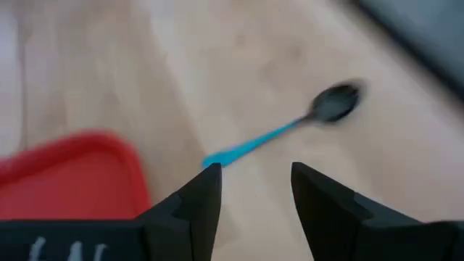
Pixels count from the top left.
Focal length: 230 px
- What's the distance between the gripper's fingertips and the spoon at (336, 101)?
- 200 millimetres
